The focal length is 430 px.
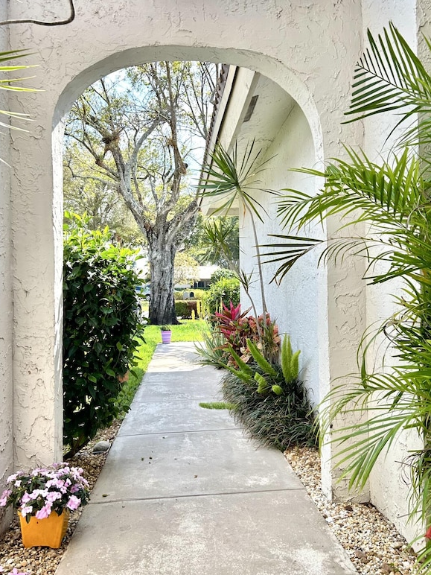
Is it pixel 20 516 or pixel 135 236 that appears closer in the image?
pixel 20 516

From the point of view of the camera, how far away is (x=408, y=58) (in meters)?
1.85

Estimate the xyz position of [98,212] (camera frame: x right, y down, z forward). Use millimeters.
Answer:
(-5518, -3535, 20315)

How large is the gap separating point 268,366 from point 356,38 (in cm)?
308

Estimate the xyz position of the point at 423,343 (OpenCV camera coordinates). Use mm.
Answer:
(928, 250, 1927)

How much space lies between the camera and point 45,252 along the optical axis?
2.84 m

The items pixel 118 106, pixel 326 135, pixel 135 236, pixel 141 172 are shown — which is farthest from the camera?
pixel 135 236

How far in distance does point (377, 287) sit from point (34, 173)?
2.37 m

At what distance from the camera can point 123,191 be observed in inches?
534

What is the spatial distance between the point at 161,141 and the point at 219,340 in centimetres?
1068

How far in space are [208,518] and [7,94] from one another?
3.02 meters

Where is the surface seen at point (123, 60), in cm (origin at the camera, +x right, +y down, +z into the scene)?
(-65, -160, 303)

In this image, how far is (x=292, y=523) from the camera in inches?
106

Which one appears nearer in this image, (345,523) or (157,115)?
(345,523)

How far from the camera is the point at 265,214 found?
22.0ft

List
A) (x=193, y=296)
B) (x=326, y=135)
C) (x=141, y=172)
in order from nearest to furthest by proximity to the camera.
(x=326, y=135) < (x=141, y=172) < (x=193, y=296)

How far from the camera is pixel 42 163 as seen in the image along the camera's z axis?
2.83 metres

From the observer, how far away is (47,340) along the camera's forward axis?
9.32 feet

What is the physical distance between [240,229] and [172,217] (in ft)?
33.8

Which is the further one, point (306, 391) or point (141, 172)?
point (141, 172)

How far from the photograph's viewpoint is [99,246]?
374cm

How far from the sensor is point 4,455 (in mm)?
2688

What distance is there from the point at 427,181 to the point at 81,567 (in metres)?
2.66
